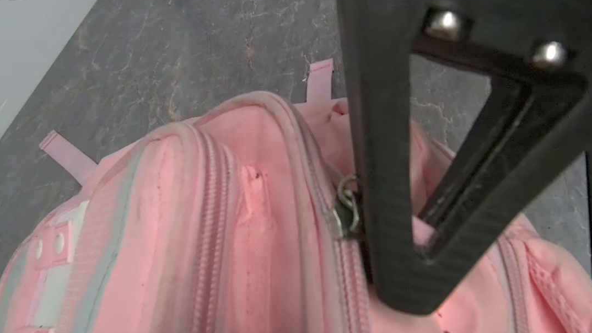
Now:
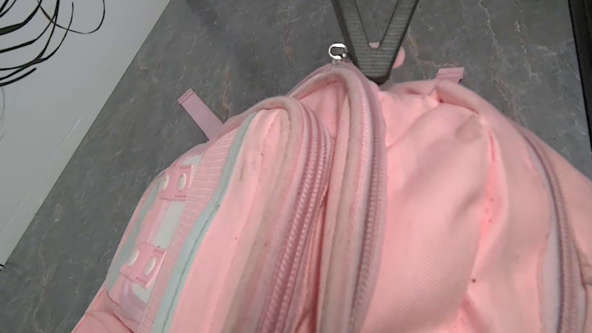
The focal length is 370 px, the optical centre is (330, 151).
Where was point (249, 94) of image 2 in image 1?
[200, 103]
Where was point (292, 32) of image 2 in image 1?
[257, 31]
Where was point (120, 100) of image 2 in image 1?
[54, 85]
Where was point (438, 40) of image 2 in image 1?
[423, 70]
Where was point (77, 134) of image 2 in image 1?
[3, 121]
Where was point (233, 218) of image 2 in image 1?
moved
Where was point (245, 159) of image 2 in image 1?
moved
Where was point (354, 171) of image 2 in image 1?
moved
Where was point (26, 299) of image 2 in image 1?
out of view
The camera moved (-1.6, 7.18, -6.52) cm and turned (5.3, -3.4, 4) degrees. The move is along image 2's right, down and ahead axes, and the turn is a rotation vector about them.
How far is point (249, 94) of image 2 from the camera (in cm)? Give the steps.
Match in image 1: (200, 103)
Lens distortion: small
Without the rotation = (200, 103) rotated by (-5.3, 3.4, -4) degrees = (223, 146)
Disparity in y = 146 - 94 = 52 px
Pixels from centre = 146 - 151 = -5 px
Depth = (focal length * move down - pixels from centre * move ahead) / disparity = (370 * 7.18 - (-5) * (-6.52)) / 52 = (2656.6 - 32.6) / 52 = 2624 / 52 = 50.5 cm
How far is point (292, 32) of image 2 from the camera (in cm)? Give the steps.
Match in image 1: (257, 31)
Lens distortion: small, but non-square pixels can throw off triangulation
Estimated depth: about 54.3 cm
